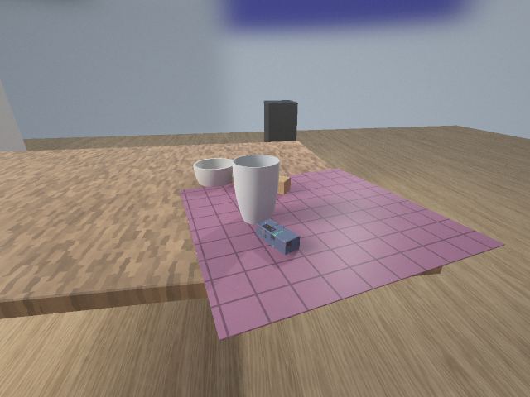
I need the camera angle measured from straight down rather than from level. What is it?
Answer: ~66 degrees
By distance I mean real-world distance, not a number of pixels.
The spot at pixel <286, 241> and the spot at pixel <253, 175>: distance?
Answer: ~4 inches
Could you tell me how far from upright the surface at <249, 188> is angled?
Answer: ~3 degrees
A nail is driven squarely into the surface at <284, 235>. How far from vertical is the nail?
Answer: ~1 degree
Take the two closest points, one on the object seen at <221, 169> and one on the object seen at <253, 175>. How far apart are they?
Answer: ~6 inches
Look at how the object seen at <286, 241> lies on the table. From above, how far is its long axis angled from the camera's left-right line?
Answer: ~52 degrees
